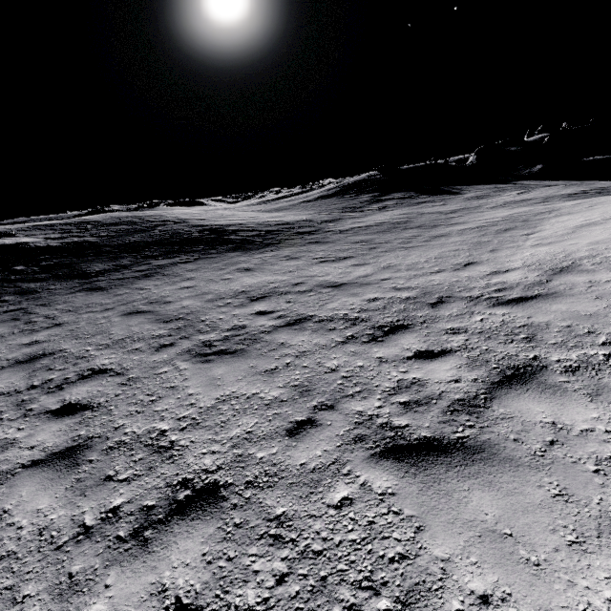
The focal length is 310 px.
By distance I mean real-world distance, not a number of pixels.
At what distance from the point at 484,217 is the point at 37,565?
1672 centimetres

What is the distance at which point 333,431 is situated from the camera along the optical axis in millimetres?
3615

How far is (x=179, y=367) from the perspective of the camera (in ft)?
18.6

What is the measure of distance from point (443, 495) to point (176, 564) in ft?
7.64

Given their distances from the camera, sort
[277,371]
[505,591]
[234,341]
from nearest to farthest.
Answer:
[505,591] → [277,371] → [234,341]

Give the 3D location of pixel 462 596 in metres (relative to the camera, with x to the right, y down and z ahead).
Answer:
(1.02, 1.89, 1.99)

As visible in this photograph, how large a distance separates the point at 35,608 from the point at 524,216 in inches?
634

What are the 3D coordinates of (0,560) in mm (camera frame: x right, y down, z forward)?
(-2804, 2348, 2809)

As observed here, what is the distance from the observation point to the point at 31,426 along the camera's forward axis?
4660 millimetres

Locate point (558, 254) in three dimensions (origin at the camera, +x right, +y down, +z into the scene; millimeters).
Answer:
(6112, -1236, 7395)

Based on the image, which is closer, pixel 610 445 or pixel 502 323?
pixel 610 445

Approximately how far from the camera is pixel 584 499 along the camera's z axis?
237 centimetres

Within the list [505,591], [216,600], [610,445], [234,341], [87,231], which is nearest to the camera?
[505,591]

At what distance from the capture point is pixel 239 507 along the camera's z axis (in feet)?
9.59

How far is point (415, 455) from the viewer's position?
307 centimetres

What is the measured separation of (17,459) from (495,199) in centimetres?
2287

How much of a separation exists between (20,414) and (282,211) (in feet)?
80.8

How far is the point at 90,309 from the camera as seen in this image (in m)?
9.48

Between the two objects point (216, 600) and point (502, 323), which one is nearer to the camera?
point (216, 600)

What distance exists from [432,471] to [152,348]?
5.81 meters

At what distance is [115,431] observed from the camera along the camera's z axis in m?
4.26

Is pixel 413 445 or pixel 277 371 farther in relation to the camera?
pixel 277 371

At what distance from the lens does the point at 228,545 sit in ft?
8.59
